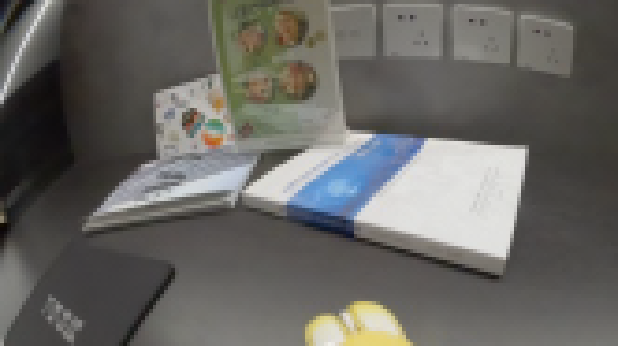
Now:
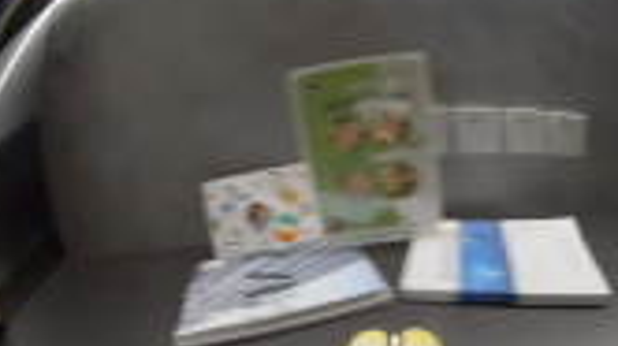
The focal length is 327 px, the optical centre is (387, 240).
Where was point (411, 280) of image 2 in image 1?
[255, 186]
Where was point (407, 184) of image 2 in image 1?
[306, 86]
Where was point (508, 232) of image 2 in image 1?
[422, 151]
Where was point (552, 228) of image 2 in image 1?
[490, 156]
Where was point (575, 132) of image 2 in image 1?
[555, 43]
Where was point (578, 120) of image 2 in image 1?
[559, 29]
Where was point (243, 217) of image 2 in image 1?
[180, 123]
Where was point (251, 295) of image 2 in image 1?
[147, 191]
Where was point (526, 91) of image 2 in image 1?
out of view
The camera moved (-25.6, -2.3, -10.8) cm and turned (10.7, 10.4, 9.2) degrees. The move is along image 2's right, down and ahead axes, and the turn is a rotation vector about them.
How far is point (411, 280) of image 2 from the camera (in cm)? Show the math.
Match in image 1: (255, 186)
Lens distortion: too large to triangulate
Depth ≈ 44.3 cm
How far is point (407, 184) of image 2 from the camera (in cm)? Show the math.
Match in image 1: (306, 86)
Lens distortion: too large to triangulate
Depth ≈ 53.5 cm
